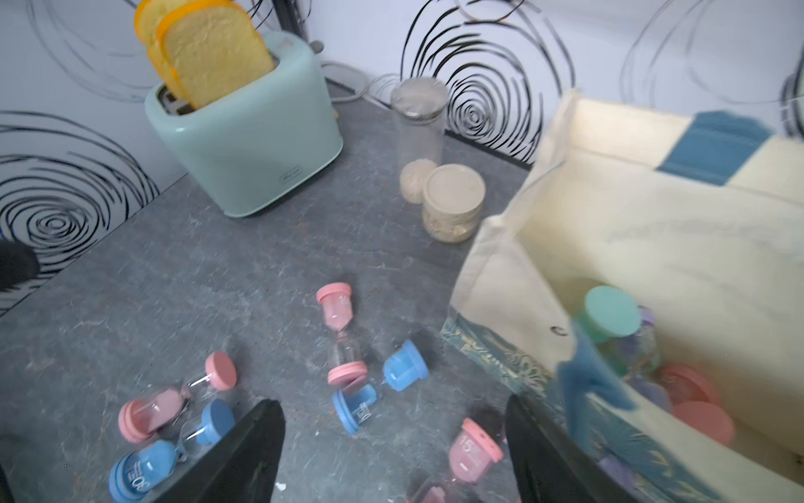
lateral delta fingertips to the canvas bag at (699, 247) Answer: 236mm to the right
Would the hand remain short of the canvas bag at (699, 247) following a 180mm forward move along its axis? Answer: Nope
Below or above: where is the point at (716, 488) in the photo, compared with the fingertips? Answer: Below
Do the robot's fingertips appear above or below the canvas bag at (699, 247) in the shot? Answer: Below
